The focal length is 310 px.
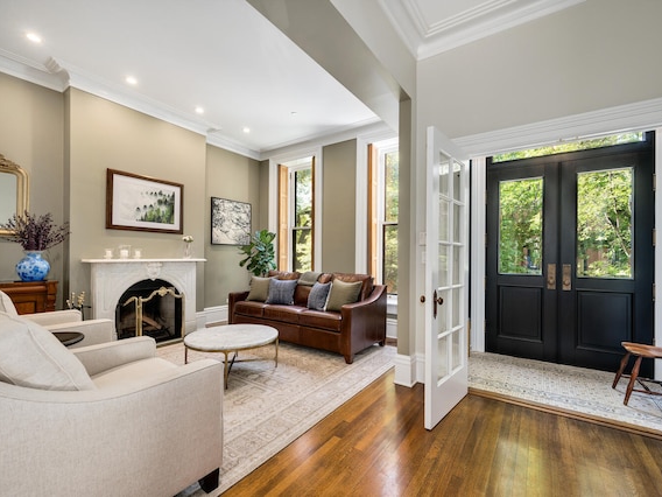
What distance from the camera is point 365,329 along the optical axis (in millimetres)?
3731

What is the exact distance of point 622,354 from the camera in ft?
9.79

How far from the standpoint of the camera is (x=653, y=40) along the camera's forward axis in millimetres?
2014

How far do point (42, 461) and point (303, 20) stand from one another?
8.28ft

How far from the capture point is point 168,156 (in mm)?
4647

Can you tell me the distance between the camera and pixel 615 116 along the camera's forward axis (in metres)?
2.11

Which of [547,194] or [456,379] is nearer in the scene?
[456,379]

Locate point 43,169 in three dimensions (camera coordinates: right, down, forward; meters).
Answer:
(-3.32, -0.91, 3.73)

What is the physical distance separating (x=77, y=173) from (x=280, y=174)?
123 inches

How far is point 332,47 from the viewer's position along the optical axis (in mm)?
2245

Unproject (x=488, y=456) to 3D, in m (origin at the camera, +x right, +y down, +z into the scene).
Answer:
(0.96, 1.26, 1.84)

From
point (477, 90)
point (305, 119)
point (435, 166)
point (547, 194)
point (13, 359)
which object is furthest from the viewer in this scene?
point (305, 119)

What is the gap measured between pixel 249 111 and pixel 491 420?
4607 millimetres

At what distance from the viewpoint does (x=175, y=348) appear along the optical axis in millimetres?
4164

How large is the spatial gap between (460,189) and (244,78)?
280 centimetres

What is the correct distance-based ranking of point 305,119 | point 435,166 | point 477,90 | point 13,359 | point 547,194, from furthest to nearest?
point 305,119, point 547,194, point 477,90, point 435,166, point 13,359

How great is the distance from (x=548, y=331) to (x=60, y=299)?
566cm

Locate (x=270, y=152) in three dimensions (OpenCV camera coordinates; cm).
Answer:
(-116, -188, 610)

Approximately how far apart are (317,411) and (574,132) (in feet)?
9.49

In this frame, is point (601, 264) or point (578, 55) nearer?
point (578, 55)

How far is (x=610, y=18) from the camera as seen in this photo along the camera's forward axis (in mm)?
2145

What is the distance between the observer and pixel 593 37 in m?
2.20

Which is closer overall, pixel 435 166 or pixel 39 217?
pixel 435 166
